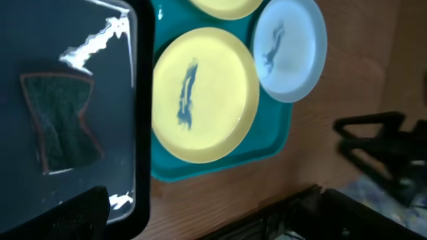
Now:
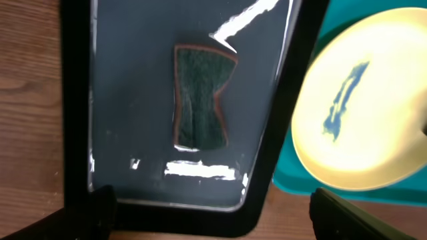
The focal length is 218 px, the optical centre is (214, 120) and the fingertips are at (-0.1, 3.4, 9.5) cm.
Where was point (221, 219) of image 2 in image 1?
[117, 228]
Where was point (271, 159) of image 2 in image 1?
[146, 157]
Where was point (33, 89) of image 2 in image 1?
out of view
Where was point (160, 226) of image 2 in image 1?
out of view
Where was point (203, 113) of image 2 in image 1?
[69, 133]
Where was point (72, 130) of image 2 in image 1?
out of view
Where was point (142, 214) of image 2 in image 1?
out of view
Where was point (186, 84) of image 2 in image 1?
[43, 110]
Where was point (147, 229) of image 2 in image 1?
out of view
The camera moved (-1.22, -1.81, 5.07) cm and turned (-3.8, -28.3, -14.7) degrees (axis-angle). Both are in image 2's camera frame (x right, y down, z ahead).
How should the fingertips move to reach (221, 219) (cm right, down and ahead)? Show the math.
Same point in image 1: (117, 228)
Lens distortion: small
Without the rotation = (117, 228) rotated by (3.8, 28.3, 14.7) degrees = (211, 189)
Parallax in y = 189 - 219 = -30 px
Pixels from centre = 189 - 120 = 69 px
Depth = (focal length * move down - pixels from centre * move ahead) / parallax = (218 * (-1.81) - 69 * 5.07) / (-30) = (-394.58 - 349.83) / (-30) = -744.41 / (-30) = 24.8 cm
Right of the camera = (x - centre x) * depth / focal length = (221 - 214) * 24.8 / 218 = 0.8 cm
Down from the camera = (y - centre y) * depth / focal length = (219 - 120) * 24.8 / 218 = 11.3 cm
From the fingertips = (right, down, depth) - fingertips = (0.8, 11.3, 24.8) - (-0.1, 3.4, 9.5) = (0.9, 7.9, 15.3) cm
If I closed now, would that point be between the fingertips? no
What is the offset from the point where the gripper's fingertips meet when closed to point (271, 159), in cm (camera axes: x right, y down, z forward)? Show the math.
Same point in image 1: (146, 157)
Lens distortion: small
Without the rotation = (146, 157) rotated by (3.8, 28.3, 14.7) degrees = (250, 137)
Parallax in y = 137 - 159 = -22 px
Pixels from centre = 137 - 120 = 17 px
Depth = (focal length * move down - pixels from centre * move ahead) / parallax = (218 * (-1.81) - 17 * 5.07) / (-22) = (-394.58 - 86.19) / (-22) = -480.77 / (-22) = 21.9 cm
Right of the camera = (x - centre x) * depth / focal length = (271 - 214) * 21.9 / 218 = 5.7 cm
Down from the camera = (y - centre y) * depth / focal length = (159 - 120) * 21.9 / 218 = 3.9 cm
From the fingertips = (right, down, depth) - fingertips = (5.7, 3.9, 21.9) - (-0.1, 3.4, 9.5) = (5.8, 0.5, 12.4) cm
If I closed now, would that point be between the fingertips? no
